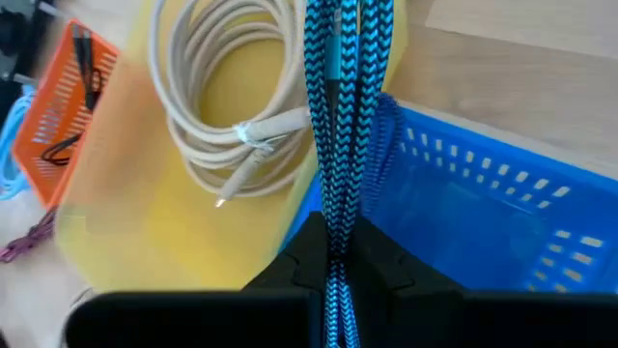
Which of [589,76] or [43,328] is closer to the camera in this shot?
[589,76]

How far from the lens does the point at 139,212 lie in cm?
29.4

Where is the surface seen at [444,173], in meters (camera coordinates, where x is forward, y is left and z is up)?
(0.169, -0.074, -0.001)

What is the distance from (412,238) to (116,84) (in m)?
0.25

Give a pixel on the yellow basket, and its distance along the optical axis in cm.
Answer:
(126, 204), 29.1 cm

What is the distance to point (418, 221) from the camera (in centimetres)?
17.8

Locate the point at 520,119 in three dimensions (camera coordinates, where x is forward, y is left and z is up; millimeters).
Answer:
(166, -114, 28)

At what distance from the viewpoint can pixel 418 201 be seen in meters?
0.18

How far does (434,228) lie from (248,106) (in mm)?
164

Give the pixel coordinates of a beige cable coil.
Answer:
(233,107)

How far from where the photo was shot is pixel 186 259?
26.3cm

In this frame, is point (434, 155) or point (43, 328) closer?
point (434, 155)

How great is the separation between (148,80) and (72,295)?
256mm

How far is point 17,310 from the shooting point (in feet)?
1.28

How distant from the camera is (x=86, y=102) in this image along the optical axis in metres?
0.30

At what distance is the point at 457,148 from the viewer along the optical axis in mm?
135

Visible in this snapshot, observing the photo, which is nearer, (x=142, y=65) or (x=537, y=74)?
(x=537, y=74)

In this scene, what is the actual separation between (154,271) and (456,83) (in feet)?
0.92

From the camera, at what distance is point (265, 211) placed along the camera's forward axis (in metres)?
0.23

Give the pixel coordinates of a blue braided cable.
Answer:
(338,116)
